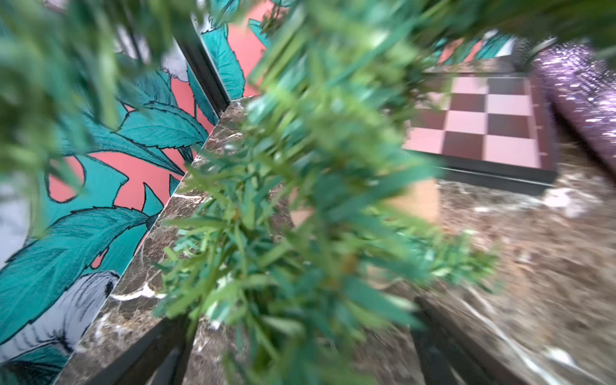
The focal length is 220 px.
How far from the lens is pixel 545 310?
13.3 centimetres

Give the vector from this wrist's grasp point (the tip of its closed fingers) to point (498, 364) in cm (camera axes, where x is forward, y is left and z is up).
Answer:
(-3.5, -5.5, 0.4)

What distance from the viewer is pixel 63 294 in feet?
0.75

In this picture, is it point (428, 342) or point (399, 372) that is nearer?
point (428, 342)

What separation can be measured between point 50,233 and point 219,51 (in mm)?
355

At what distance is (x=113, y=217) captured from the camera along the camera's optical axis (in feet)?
0.91

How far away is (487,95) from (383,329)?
0.782ft

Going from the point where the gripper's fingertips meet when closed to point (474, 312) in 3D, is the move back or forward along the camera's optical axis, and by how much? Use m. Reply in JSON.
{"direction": "forward", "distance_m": 0.045}

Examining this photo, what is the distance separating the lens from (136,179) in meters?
0.31

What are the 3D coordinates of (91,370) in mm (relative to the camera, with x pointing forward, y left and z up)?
(172, 168, -138)

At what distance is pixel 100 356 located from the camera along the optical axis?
0.582 feet

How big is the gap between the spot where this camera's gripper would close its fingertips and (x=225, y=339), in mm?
108

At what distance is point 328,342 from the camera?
0.198 ft

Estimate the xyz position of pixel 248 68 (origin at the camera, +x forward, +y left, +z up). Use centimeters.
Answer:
(42.1, 10.5, 21.6)

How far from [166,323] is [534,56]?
0.38 m

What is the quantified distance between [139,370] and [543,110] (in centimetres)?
31.7

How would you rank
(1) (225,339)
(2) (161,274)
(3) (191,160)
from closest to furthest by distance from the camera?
1. (1) (225,339)
2. (2) (161,274)
3. (3) (191,160)

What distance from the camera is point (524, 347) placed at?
125 millimetres

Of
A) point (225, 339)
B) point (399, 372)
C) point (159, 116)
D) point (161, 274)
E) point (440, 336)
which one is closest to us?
point (440, 336)

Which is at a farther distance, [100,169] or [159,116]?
[159,116]

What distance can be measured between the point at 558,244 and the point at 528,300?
5.0cm

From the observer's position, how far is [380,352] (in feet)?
0.46

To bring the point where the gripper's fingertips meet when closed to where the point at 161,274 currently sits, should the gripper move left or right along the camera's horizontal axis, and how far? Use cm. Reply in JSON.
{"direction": "left", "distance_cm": 14.0}

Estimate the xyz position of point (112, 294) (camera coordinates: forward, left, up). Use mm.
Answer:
(213, 188, -100)

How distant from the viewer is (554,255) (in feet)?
0.49

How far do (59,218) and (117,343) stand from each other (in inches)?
5.67

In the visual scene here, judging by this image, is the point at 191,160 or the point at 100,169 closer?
the point at 100,169
